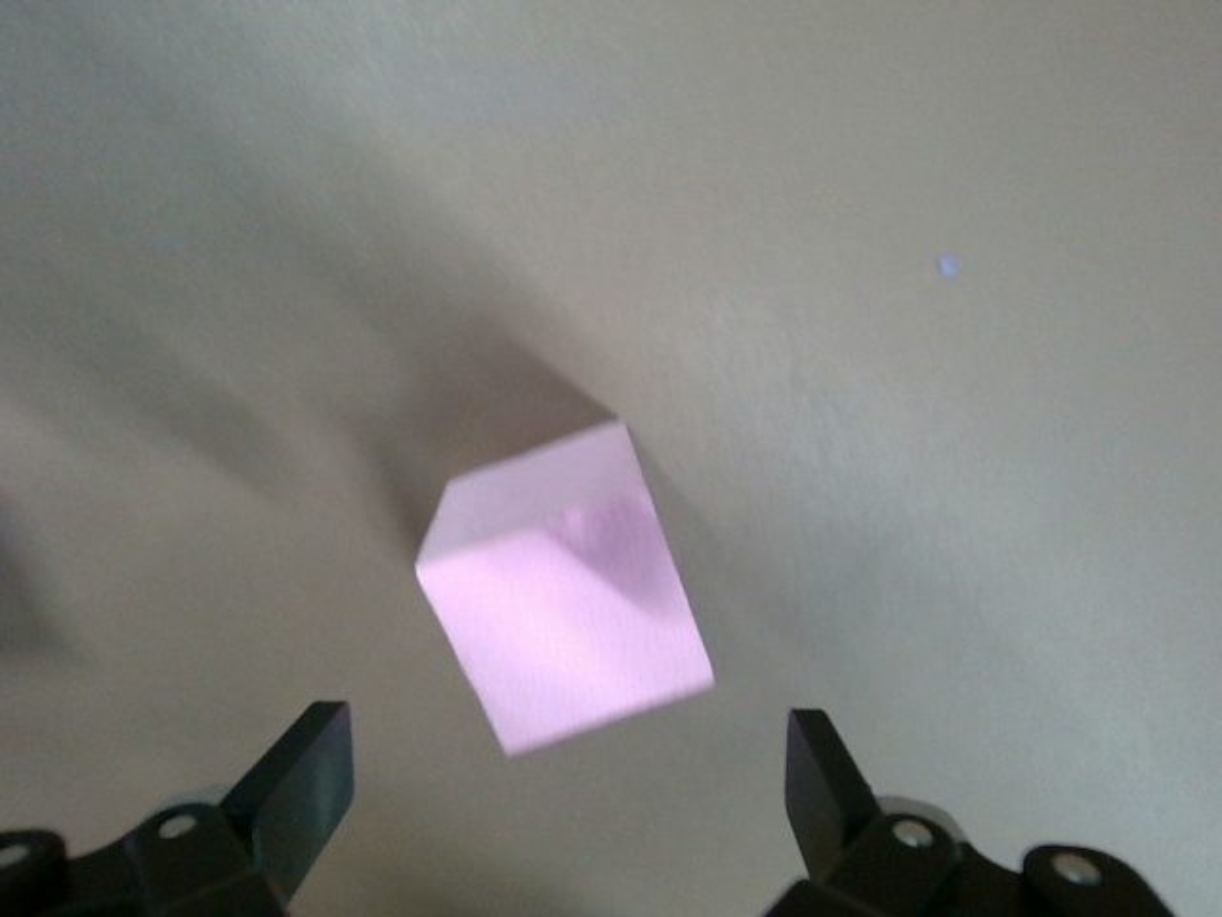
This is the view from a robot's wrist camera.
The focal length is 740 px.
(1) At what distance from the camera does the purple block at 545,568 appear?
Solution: 18.0 cm
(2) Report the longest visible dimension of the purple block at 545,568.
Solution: 8.3 cm
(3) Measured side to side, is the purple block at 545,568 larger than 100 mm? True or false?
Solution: false
